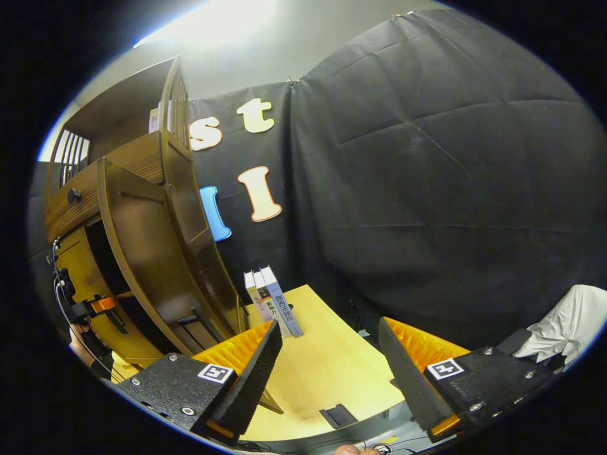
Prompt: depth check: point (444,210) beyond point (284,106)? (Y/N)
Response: N

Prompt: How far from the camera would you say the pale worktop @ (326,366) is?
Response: 39 cm

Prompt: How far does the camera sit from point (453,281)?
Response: 43 cm

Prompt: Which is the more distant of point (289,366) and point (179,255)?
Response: point (289,366)

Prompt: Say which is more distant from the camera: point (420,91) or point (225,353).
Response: point (420,91)

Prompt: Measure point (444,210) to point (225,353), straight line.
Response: 54 cm

